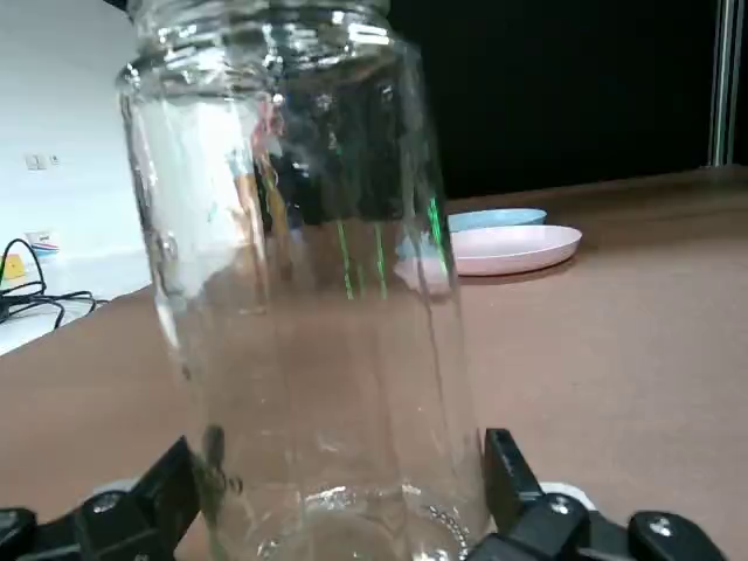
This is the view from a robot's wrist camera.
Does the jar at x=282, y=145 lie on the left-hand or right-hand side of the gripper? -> left
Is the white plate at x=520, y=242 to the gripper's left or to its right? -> right
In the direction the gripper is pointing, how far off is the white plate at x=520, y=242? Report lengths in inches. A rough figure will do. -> 16 in
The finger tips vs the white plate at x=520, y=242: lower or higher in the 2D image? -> lower
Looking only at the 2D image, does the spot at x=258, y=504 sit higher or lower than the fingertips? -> lower
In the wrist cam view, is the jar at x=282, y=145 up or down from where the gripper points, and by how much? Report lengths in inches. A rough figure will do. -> 3 in up
